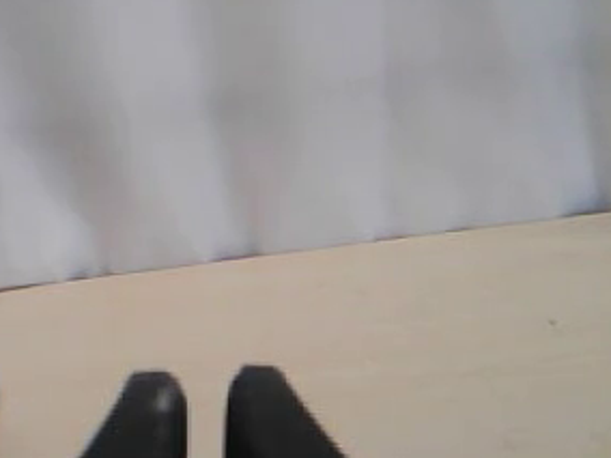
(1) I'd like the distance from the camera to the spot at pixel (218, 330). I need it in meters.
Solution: Around 0.643 meters.
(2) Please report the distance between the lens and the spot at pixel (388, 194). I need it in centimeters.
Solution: Somewhere near 74.1 centimeters.
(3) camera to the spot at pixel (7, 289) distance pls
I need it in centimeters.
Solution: Its depth is about 71.4 centimeters.
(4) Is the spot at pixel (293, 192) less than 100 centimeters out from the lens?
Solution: Yes.
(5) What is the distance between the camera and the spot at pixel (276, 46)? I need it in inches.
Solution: The depth is 26.8 inches.
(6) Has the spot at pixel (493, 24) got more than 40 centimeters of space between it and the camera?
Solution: Yes.
